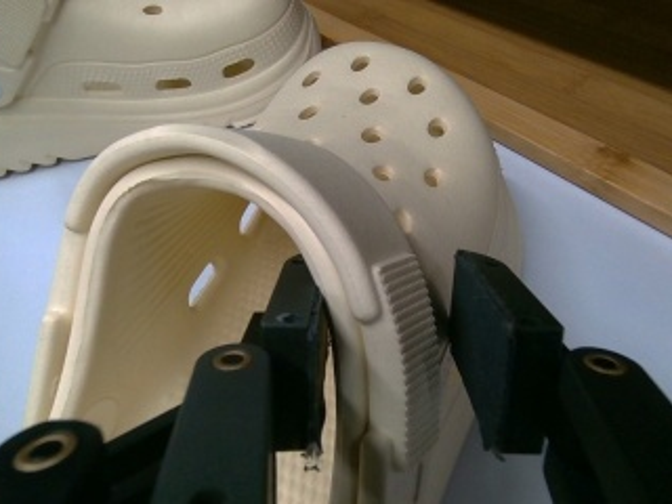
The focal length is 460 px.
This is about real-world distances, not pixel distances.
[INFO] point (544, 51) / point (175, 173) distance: 23.7 cm
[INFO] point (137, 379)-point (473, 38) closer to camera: point (137, 379)
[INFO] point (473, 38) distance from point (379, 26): 6.4 cm
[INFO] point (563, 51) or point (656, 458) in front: point (656, 458)
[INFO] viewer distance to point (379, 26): 29.5 cm
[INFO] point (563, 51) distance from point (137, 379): 26.1 cm
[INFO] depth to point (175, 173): 9.2 cm
